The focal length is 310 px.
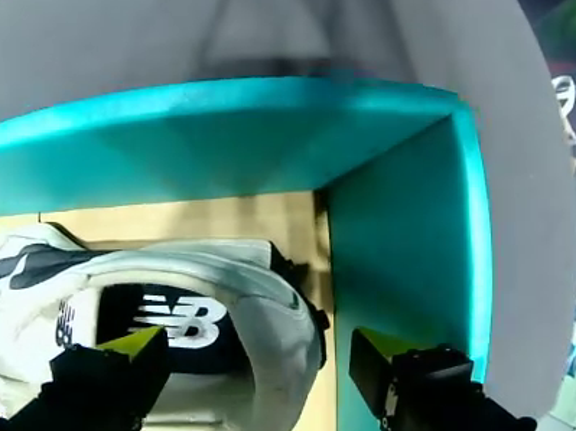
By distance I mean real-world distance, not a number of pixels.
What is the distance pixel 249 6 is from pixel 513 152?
29.0cm

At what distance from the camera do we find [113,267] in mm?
102

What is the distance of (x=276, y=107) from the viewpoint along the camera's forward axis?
6.8 cm

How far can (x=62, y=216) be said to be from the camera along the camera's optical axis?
0.573 feet

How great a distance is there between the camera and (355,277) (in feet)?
0.527

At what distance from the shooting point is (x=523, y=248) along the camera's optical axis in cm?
24.5

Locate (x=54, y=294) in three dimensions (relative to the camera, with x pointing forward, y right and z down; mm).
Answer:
(91, -91, 31)

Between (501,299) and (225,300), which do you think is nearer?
(225,300)

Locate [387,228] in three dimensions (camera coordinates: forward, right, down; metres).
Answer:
(0.122, 0.041, 0.005)

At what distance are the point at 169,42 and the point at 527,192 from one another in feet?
1.208

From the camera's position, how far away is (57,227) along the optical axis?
0.173 metres

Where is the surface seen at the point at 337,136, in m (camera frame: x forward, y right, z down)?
(0.092, 0.015, -0.025)

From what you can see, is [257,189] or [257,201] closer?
[257,189]

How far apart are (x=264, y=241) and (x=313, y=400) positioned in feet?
0.410

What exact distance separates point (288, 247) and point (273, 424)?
0.412 ft

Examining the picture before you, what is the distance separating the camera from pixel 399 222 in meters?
0.113

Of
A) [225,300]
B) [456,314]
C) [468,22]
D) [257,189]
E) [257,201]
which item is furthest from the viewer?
[468,22]

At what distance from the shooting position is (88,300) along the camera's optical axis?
10.0cm

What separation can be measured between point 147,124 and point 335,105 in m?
0.046

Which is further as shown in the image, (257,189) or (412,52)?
(412,52)

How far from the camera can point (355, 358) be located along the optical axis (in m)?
0.096

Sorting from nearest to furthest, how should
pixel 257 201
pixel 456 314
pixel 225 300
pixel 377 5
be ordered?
1. pixel 456 314
2. pixel 225 300
3. pixel 257 201
4. pixel 377 5

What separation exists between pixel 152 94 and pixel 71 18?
0.871 ft
